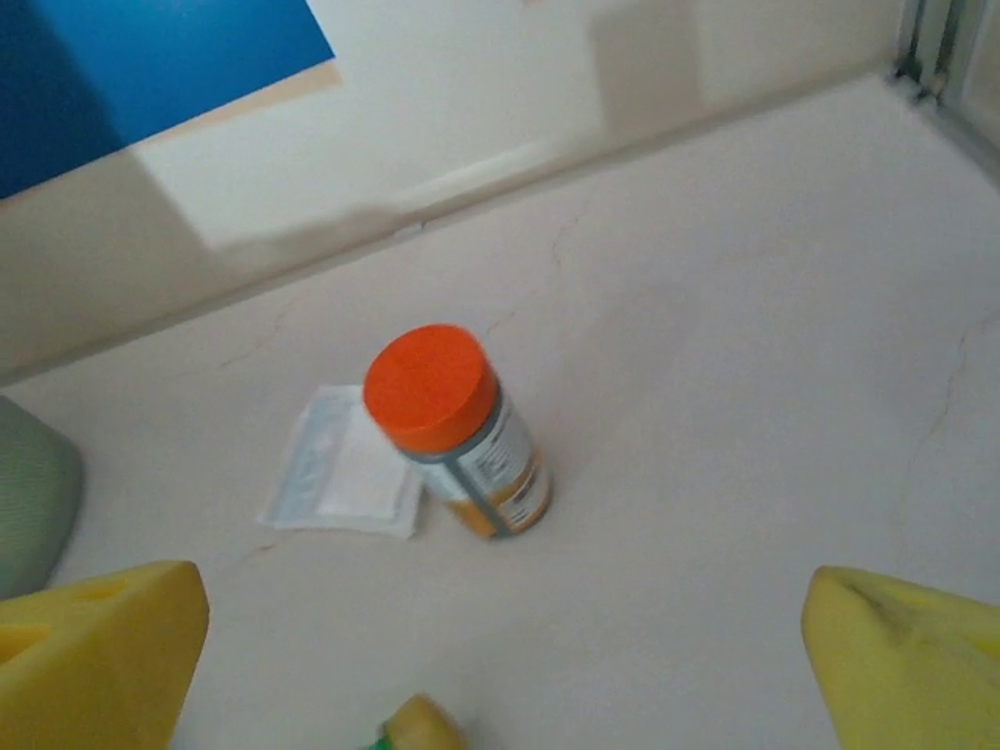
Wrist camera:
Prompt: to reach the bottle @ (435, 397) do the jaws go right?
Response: No.

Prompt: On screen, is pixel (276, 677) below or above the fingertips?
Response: Below.

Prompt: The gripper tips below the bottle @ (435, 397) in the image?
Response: Yes.

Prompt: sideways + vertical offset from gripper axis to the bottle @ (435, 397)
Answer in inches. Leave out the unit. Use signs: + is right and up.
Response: [-1.0, -1.5]

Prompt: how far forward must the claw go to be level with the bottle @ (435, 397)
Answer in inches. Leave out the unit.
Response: 5.2

